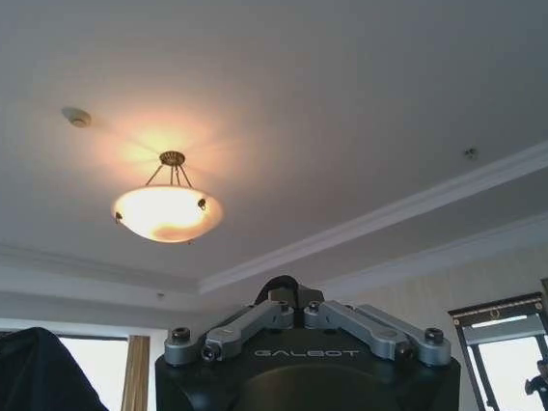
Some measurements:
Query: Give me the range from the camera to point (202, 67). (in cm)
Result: roughly 158.1 centimeters
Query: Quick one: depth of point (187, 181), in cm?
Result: roughly 234.8 centimeters
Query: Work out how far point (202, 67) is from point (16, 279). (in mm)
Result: roughly 3017 millimeters
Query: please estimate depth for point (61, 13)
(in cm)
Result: roughly 130.7 centimeters
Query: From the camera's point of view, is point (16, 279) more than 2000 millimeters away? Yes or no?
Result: yes
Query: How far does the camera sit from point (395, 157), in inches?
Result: roughly 92.6 inches
